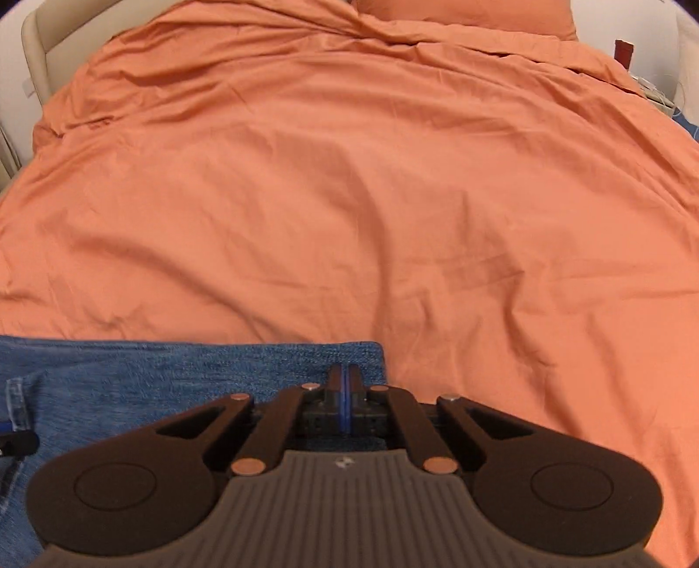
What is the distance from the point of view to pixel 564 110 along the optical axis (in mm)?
265

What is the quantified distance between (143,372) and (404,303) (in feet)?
0.468

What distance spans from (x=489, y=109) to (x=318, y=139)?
0.174 m

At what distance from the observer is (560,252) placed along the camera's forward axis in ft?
0.528

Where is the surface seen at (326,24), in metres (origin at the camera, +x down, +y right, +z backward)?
(-0.520, -0.041, -0.468)

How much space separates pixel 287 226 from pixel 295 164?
0.073 metres

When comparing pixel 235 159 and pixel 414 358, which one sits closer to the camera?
pixel 414 358

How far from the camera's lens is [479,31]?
47.2 cm

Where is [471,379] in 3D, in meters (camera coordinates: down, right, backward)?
(0.038, 0.054, -0.132)

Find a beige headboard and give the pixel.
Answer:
(39, 47)

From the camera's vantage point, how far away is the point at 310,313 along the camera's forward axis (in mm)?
160

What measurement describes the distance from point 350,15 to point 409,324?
62.8cm

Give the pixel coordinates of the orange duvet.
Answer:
(349,196)

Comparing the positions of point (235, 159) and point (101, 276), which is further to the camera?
point (235, 159)

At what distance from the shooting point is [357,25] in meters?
0.463

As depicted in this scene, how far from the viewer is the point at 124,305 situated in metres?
0.180

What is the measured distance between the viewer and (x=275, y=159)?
25.0cm

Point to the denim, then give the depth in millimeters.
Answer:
[261,362], 132 millimeters

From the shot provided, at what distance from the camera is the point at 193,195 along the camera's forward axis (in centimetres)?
23.5

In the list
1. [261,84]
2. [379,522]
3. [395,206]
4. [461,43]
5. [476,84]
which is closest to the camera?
[379,522]
